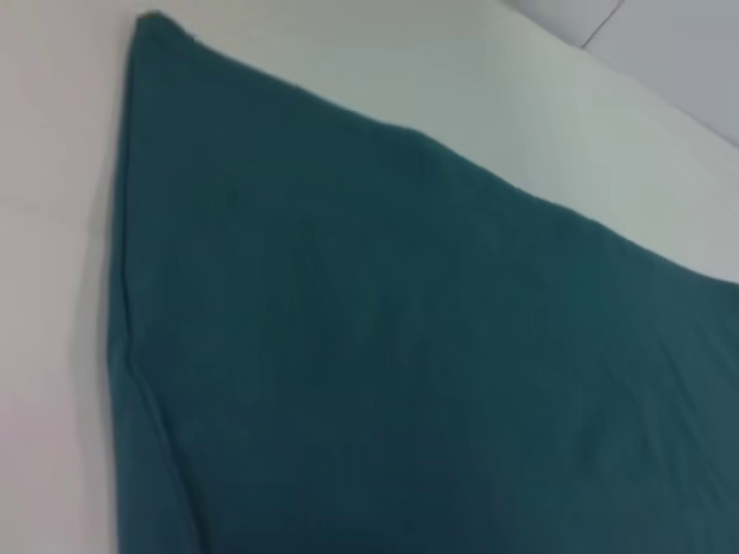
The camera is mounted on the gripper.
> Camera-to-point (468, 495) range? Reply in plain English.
I'd say 294 mm.
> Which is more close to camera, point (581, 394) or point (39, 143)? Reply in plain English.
Pretty sure it's point (39, 143).
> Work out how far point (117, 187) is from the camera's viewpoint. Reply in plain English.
299 mm, roughly.
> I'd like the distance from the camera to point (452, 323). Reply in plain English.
The camera is 365 mm from point (452, 323).
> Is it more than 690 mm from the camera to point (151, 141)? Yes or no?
no
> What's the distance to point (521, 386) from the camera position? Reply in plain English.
Close to 363 mm.
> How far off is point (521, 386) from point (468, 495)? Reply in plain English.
Around 86 mm.
